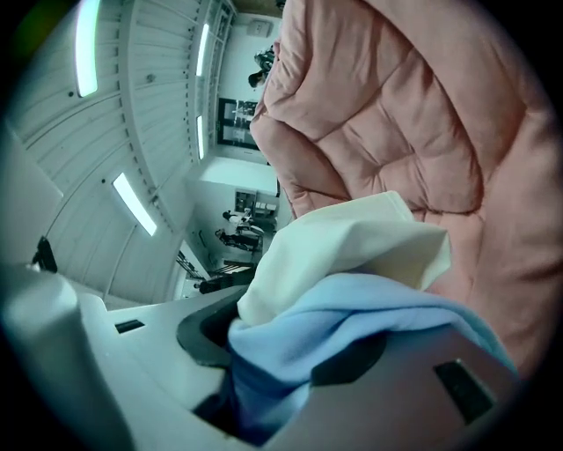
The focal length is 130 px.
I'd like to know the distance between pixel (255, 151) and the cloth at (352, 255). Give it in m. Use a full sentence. The direct distance between pixel (255, 151) and the cloth at (352, 255) works out to 5.18 metres.
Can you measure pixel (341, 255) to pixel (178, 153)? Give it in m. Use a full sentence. Measured point to point, pixel (341, 255) and pixel (178, 153) are 4.02 metres apart.
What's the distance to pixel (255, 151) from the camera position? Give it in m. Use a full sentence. The image puts pixel (255, 151) at a depth of 4.44 metres.
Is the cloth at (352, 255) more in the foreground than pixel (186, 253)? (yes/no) Yes.
